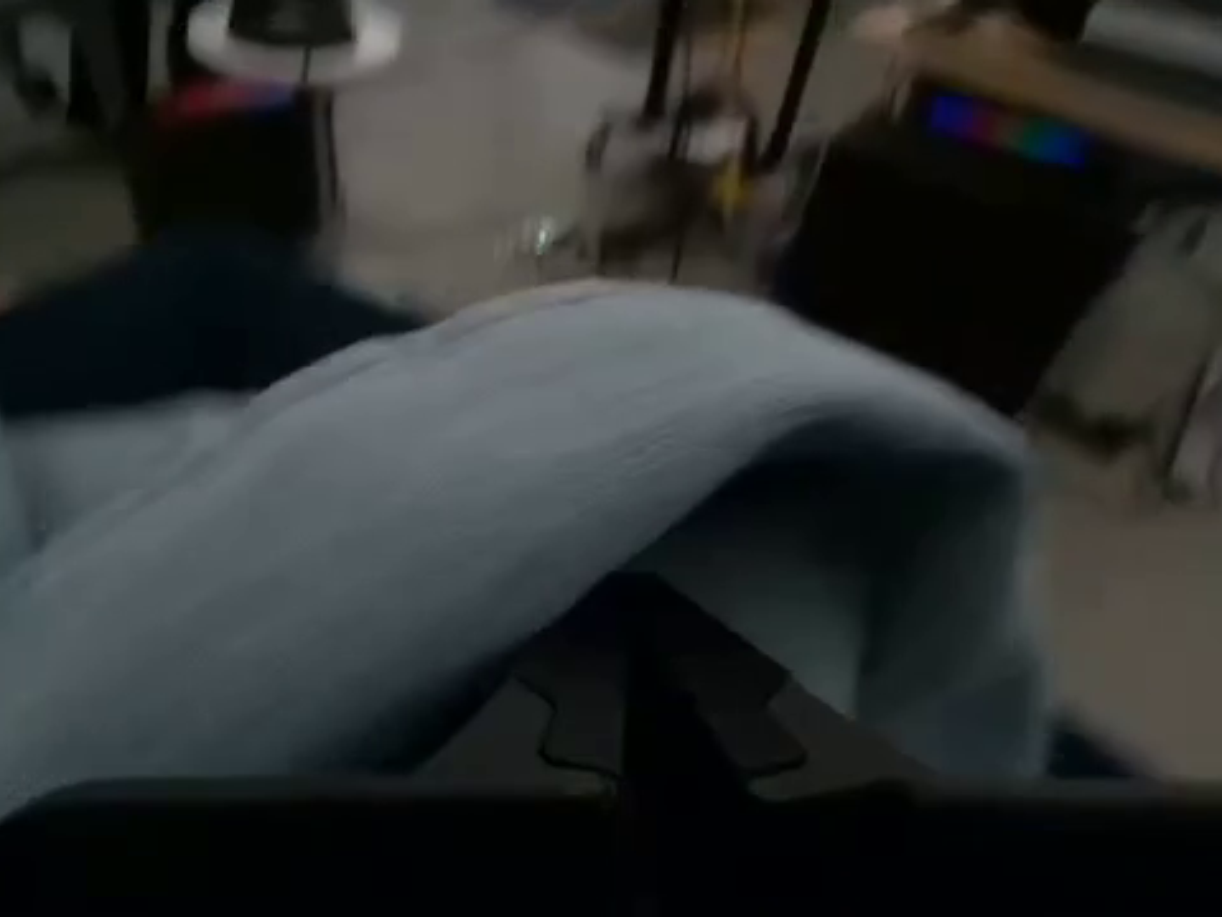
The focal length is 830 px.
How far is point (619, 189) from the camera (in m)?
2.494
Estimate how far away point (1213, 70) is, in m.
1.551
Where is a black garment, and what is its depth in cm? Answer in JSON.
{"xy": [204, 314], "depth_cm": 33.0}
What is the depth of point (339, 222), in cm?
219.6
